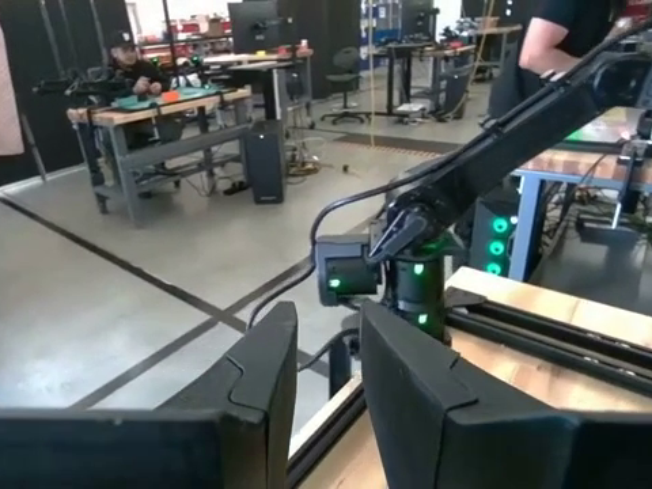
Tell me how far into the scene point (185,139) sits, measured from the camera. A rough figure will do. About 3.5 m.
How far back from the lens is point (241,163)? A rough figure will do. About 4.4 m.
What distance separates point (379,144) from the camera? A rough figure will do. About 5.3 m.
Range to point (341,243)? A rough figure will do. About 0.5 m.
